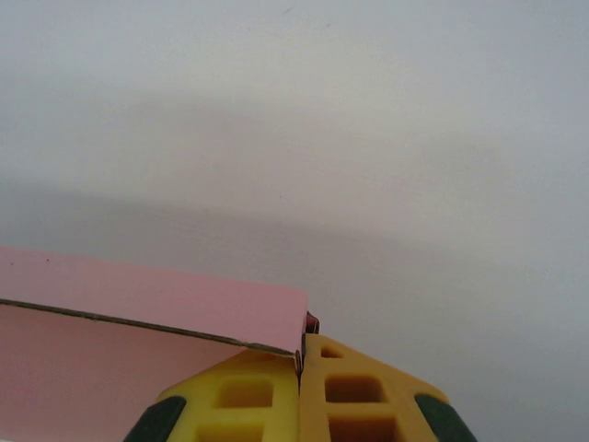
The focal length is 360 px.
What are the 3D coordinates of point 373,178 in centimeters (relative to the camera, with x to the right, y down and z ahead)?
(5.0, -2.8, 23.6)

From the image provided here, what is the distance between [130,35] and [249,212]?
20.3cm

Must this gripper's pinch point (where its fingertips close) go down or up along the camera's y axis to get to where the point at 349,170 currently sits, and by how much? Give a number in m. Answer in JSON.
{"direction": "up", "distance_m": 0.069}

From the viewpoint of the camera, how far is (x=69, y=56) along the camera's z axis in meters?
0.292

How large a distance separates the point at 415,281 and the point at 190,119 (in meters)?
0.190

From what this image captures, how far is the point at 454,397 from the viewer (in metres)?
0.179

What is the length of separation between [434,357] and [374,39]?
0.805 ft

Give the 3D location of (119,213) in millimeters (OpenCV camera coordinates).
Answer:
(-113, -5, 228)

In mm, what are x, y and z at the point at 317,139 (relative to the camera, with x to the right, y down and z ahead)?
(15, -56, 250)

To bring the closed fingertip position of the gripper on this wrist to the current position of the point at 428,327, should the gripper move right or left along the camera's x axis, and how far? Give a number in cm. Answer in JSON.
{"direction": "right", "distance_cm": 7.1}

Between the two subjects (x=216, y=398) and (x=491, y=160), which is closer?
(x=216, y=398)

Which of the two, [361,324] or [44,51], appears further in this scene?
[44,51]

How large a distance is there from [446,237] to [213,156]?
0.526ft

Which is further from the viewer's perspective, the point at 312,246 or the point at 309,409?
the point at 312,246

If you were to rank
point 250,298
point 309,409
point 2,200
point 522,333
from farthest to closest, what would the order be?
point 2,200 > point 522,333 > point 250,298 > point 309,409

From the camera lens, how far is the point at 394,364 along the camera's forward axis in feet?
0.611

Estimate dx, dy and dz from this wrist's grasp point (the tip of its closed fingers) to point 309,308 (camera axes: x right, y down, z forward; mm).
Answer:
(6, 13, 106)

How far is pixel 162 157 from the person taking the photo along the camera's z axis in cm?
24.7

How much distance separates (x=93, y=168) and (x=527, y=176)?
29.1 cm

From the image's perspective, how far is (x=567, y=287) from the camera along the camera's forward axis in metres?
0.202

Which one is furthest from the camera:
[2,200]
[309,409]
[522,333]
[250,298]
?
[2,200]

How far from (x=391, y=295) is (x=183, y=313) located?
14.9 centimetres

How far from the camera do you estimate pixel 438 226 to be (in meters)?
0.220

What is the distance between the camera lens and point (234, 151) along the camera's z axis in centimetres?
24.7

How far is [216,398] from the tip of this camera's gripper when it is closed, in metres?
0.031

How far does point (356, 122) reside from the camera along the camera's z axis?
0.256 metres

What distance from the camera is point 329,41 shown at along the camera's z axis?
29.3 cm
